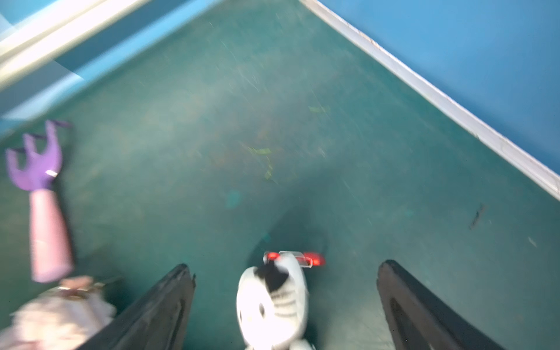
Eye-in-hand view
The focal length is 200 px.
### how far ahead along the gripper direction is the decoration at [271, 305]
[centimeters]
approximately 2.6 cm

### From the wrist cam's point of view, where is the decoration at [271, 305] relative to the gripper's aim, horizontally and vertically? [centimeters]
left by 0.8 cm, down by 6.9 cm

